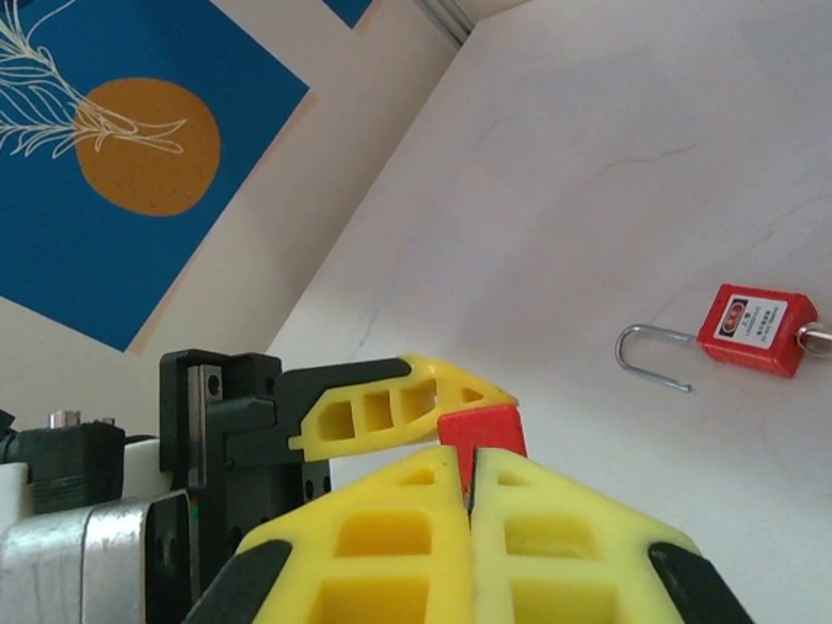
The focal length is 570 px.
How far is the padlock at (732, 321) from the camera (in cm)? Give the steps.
Physical size ≈ 4.4 cm
Edges: (727, 284), (739, 364)
Size in the image = sqrt((739 - 727)^2 + (364 - 284)^2) = 81 px
Depth = focal length * physical size / size in the image = 570 * 4.4 / 81 = 31.0 cm
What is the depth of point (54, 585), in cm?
9.3
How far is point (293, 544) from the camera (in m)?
0.063
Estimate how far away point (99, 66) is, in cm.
63.3
